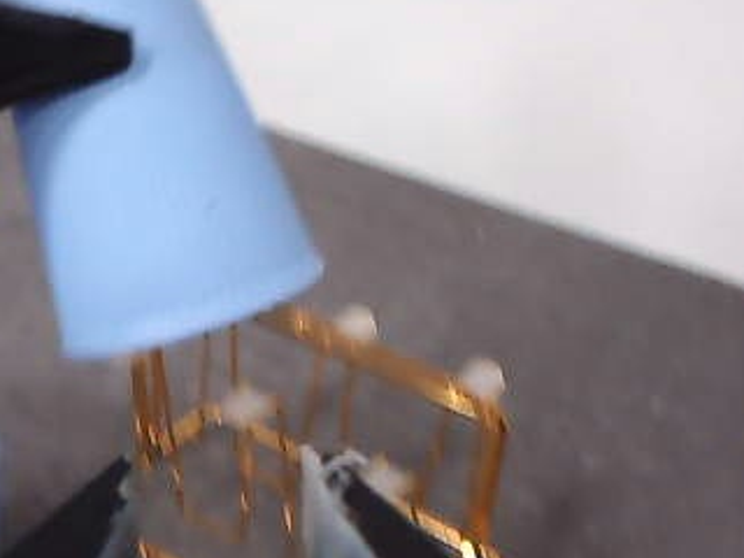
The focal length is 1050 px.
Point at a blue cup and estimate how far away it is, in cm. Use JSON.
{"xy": [166, 215], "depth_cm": 25.2}
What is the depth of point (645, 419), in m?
0.726
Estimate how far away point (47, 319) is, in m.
0.805
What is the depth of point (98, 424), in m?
0.715
